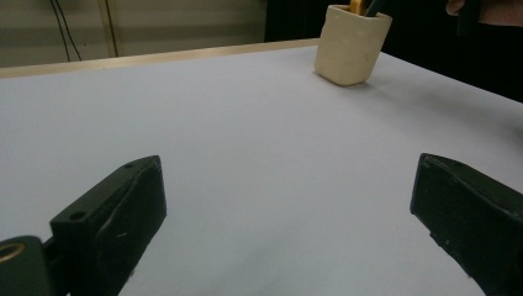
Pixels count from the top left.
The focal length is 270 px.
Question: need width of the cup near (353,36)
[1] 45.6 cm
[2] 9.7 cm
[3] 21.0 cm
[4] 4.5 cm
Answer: [2] 9.7 cm

